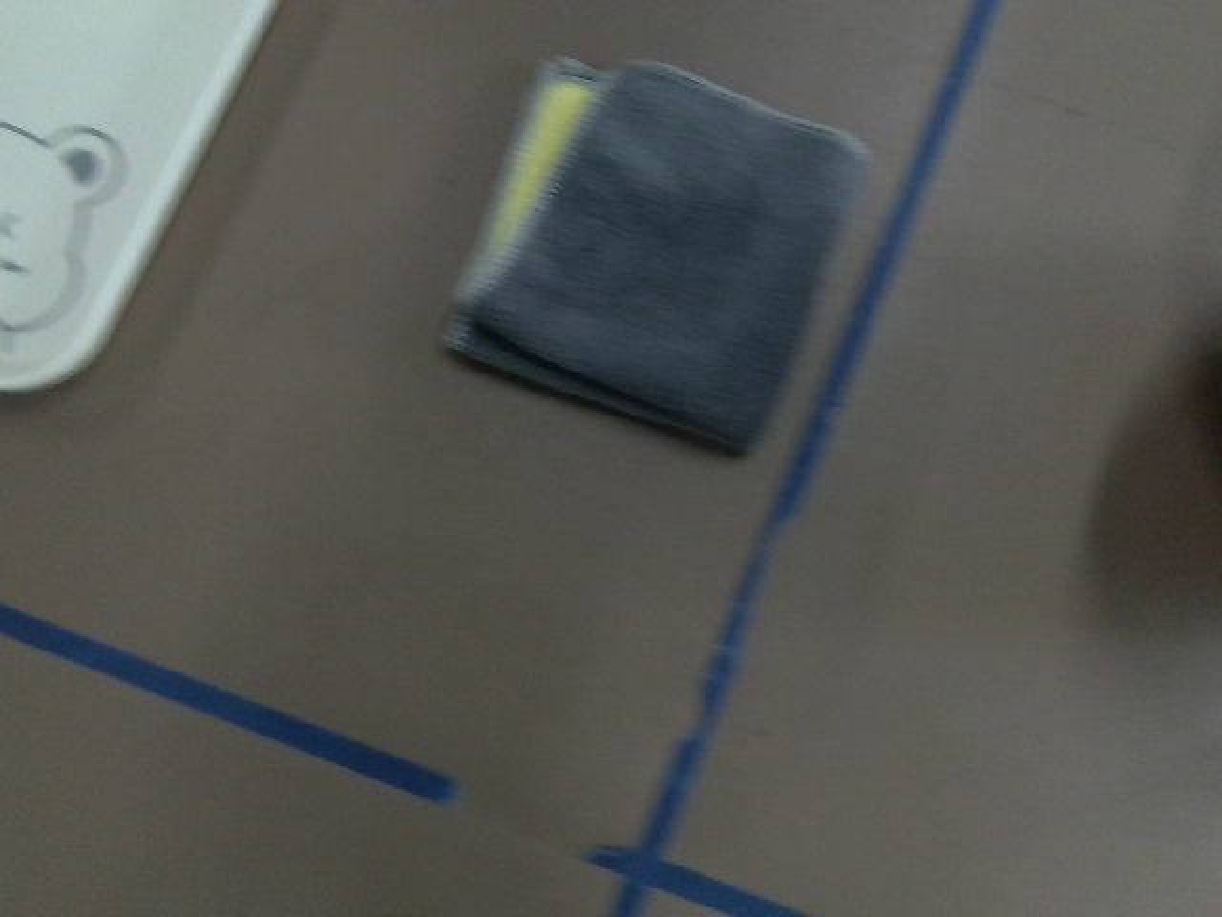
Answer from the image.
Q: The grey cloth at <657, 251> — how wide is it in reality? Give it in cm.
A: about 12.5 cm
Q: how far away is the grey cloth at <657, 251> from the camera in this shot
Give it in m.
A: about 0.320 m
